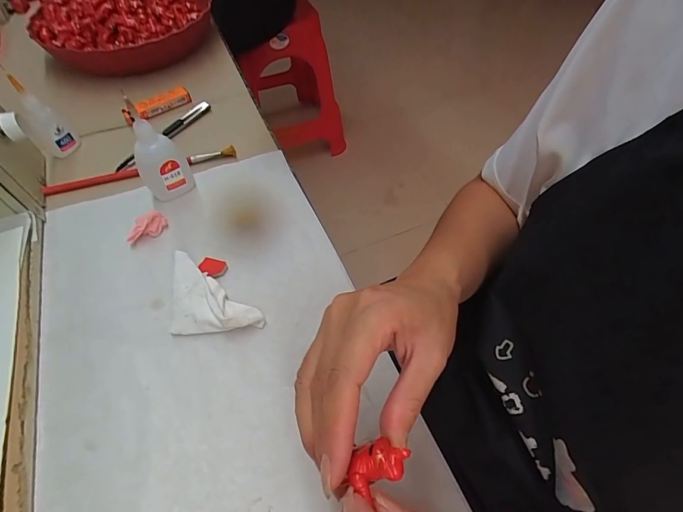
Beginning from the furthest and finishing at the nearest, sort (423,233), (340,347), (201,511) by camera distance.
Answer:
(423,233) → (201,511) → (340,347)

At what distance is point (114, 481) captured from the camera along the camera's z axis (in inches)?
9.57

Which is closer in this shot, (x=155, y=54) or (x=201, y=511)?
(x=201, y=511)

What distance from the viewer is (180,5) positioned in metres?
0.533

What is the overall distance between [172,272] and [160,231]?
0.058 meters

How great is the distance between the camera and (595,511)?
0.702ft

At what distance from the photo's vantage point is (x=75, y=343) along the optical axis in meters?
0.297

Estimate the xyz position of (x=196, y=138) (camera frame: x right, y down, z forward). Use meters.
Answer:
(-0.183, -0.147, 0.470)

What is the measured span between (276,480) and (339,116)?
1.349 m

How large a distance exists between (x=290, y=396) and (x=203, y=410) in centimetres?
6.2

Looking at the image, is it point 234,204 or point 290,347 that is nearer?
point 290,347

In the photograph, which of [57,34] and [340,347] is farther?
[57,34]

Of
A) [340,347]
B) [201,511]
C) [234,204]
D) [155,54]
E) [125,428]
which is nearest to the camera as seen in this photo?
[340,347]

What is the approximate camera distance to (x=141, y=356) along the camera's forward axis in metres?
0.289

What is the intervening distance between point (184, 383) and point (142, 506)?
0.077 meters

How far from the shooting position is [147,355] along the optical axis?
290 millimetres

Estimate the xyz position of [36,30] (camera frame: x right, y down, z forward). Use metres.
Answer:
(-0.394, -0.291, 0.484)

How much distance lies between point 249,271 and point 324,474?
207 mm

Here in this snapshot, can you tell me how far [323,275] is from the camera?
32.4cm

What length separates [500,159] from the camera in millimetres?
337

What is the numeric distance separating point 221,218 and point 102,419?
0.191 metres

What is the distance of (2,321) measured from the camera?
11.26 inches

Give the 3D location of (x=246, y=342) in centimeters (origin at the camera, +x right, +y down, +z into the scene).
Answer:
(-7.5, 6.8, 29.7)
